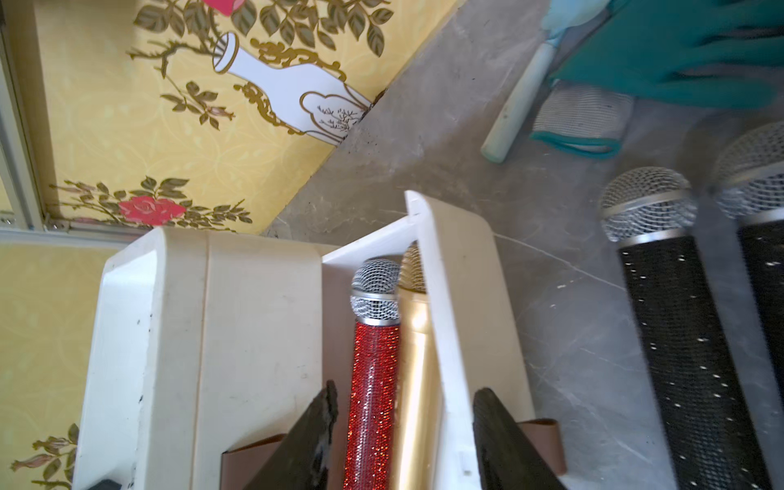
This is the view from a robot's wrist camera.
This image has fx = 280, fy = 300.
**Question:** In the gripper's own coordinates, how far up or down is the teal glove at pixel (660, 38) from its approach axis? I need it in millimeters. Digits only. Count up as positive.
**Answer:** 124

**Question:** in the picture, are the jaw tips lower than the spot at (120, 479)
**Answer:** no

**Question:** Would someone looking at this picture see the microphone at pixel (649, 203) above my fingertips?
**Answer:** yes

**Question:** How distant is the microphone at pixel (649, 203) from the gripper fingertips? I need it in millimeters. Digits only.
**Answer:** 184

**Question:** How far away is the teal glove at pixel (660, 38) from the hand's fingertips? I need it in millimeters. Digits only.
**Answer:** 275

